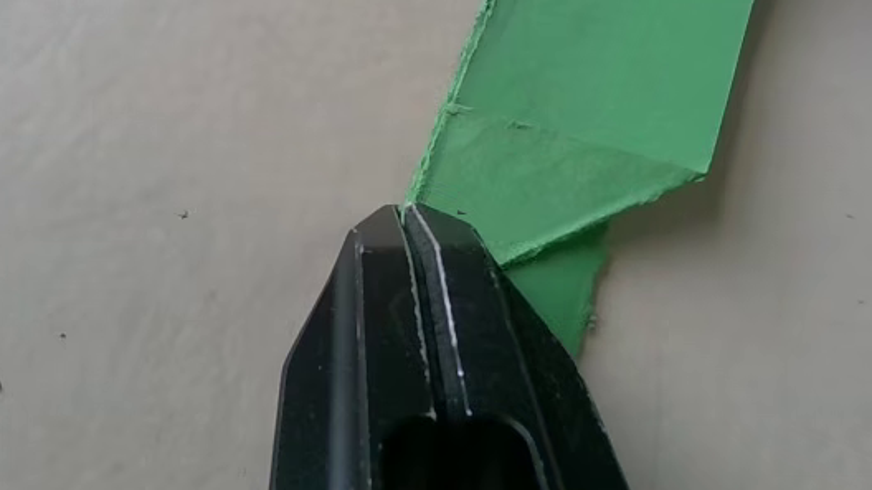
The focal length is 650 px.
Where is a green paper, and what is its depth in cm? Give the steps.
Position in the image: (585, 106)
Opposite edges: (482, 7), (725, 101)
Span in the image = sqrt((725 - 482)^2 + (101 - 7)^2) = 261 px
True span ≈ 4.5 cm
Depth = focal length * true span / span in the image = 650 * 4.5 / 261 = 11.2 cm
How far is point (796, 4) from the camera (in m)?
0.126
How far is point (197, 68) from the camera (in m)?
0.113
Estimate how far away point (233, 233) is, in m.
0.102
